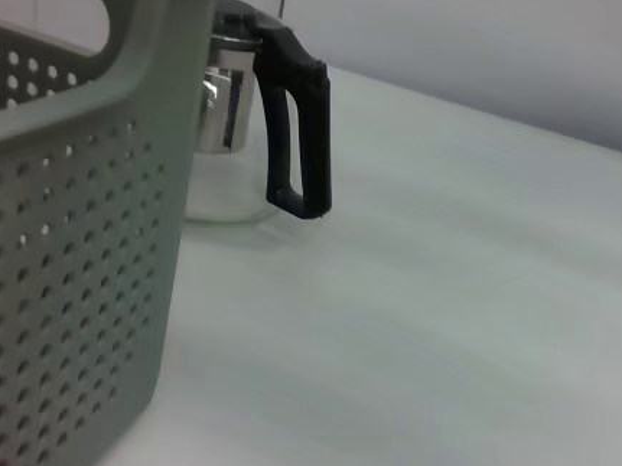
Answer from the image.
the black handle at pixel (283, 67) maximum length (centimeters): 10.7
